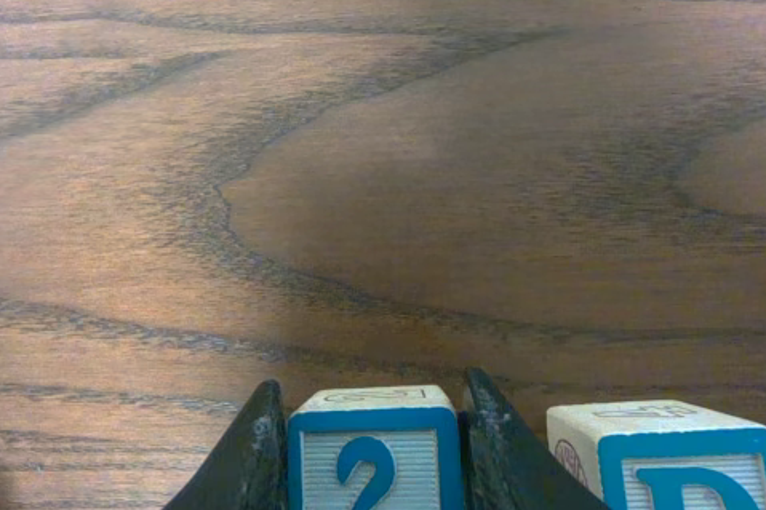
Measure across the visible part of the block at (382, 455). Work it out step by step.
Physical size ~ 2.7 cm
Edge pixels: (290, 455), (459, 455)
Size in pixels = 459 - 290 = 169 px
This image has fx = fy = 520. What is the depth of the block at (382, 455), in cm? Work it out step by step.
Depth = focal length * physical size / size in pixels = 520 * 2.7 / 169 = 8.3 cm
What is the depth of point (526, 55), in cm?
13.0
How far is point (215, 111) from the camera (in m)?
0.132
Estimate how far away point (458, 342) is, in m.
0.118
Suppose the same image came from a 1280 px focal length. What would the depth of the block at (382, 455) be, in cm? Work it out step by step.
Depth = focal length * physical size / size in pixels = 1280 * 2.7 / 169 = 20.4 cm
